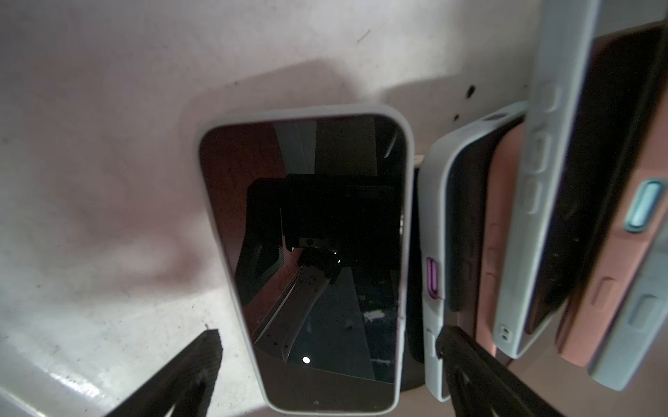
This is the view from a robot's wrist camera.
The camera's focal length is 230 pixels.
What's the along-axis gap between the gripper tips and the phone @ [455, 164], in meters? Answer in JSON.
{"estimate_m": 0.015}
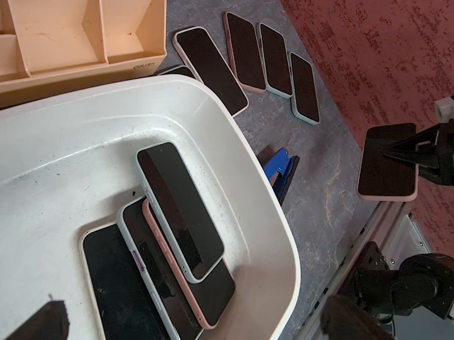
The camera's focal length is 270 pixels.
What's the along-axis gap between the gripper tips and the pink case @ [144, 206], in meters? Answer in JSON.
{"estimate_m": 0.174}
